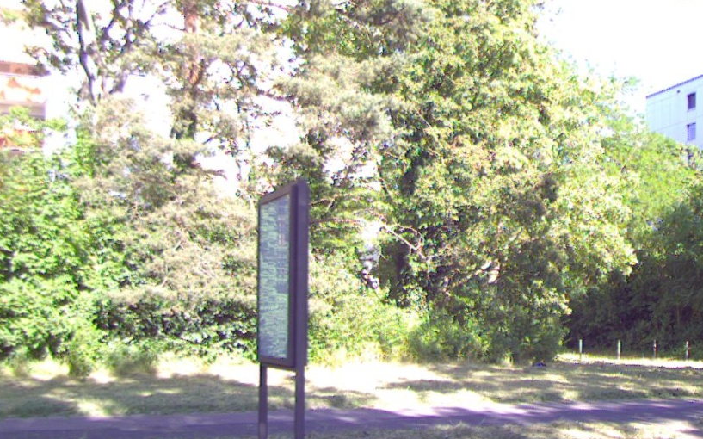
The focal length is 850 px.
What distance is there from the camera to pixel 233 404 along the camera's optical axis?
14.3 m

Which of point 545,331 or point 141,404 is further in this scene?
point 545,331

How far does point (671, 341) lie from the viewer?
42.3 m

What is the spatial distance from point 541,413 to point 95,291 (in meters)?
10.8

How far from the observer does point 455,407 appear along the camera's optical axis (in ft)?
46.7

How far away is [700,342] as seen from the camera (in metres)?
40.3

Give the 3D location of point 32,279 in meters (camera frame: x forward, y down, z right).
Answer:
(19.62, 1.33, -7.08)

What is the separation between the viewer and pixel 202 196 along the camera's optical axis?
67.2ft

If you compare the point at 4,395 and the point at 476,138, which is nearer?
the point at 4,395

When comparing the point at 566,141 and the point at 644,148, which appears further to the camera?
the point at 644,148

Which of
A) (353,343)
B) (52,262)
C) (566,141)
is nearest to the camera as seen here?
(52,262)

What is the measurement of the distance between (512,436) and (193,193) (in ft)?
38.1

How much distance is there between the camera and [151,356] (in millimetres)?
20093

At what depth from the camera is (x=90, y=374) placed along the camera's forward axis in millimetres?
18487

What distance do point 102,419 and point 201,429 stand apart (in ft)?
5.57

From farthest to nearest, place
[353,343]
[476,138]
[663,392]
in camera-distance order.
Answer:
[476,138] > [353,343] > [663,392]

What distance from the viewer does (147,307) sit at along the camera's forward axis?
20.4m

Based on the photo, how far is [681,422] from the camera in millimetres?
12793

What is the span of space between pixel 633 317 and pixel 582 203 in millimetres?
15353

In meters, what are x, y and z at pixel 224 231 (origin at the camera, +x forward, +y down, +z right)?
(20.76, 0.31, -3.00)

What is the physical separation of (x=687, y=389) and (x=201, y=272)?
11.2m

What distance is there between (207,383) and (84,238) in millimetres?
5910

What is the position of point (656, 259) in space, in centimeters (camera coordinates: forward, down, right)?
(4707, 211, 1747)
